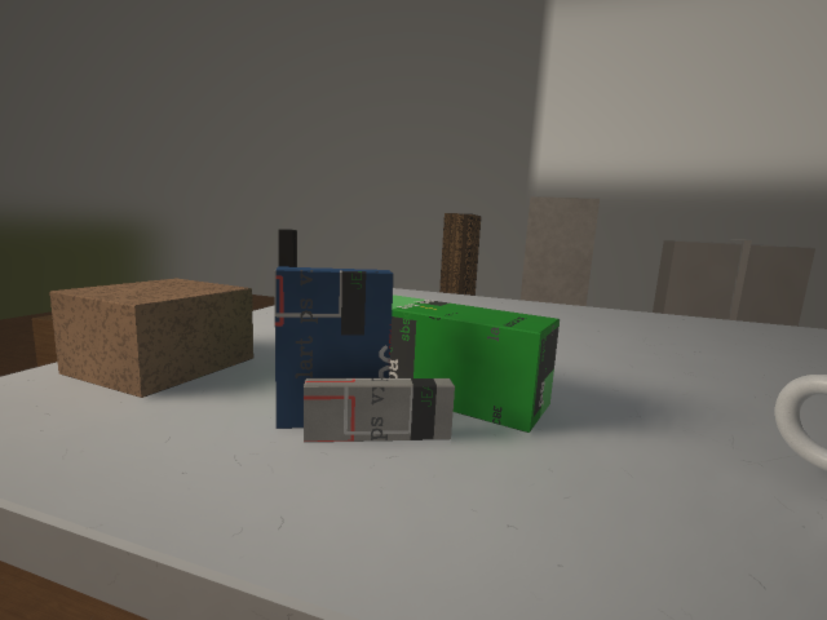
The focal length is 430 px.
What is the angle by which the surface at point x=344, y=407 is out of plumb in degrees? 0
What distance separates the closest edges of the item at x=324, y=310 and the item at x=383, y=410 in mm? 6
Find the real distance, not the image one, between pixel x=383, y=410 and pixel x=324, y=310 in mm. 63
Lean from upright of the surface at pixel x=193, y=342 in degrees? 0
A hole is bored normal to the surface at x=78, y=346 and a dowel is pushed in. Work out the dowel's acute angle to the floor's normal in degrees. 90
